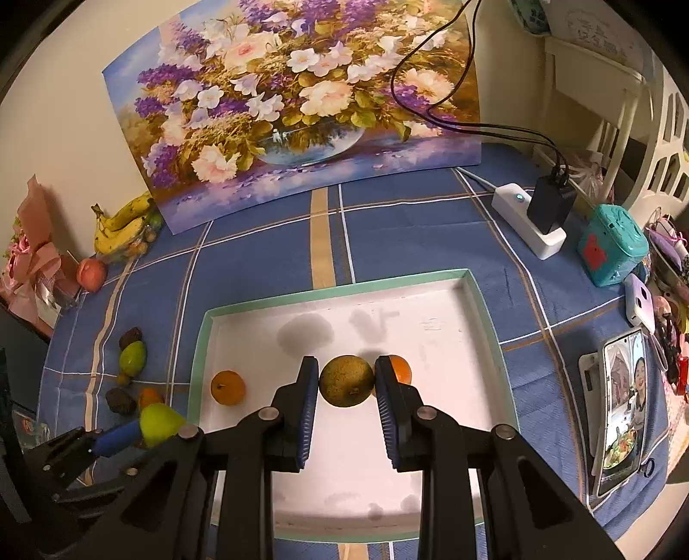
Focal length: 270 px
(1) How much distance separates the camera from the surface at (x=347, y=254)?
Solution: The surface at (x=347, y=254) sits about 30cm away.
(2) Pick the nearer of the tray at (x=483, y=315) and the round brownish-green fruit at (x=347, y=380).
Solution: Closer: the round brownish-green fruit
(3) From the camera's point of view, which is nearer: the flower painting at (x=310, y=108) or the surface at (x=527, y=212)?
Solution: Closer: the surface at (x=527, y=212)
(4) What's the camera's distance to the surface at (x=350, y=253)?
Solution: 30cm or so.
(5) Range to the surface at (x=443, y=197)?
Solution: I'd say 34cm.
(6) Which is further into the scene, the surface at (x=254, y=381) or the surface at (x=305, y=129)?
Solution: The surface at (x=305, y=129) lies farther out.
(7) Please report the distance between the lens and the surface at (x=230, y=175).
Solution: Depth: 37cm.
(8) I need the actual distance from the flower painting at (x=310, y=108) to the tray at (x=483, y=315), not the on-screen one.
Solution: approx 35cm
